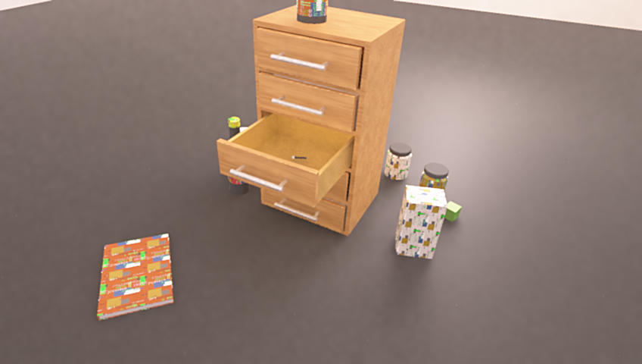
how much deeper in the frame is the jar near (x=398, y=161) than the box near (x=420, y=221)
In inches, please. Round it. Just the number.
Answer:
12
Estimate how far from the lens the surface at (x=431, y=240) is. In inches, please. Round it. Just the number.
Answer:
38
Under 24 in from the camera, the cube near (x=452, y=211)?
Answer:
no
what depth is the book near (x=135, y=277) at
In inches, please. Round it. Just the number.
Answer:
35
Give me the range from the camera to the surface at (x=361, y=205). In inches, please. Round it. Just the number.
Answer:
43
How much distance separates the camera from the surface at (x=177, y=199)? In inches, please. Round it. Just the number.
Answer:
46
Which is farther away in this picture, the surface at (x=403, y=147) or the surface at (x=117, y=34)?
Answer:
surface at (x=117, y=34)
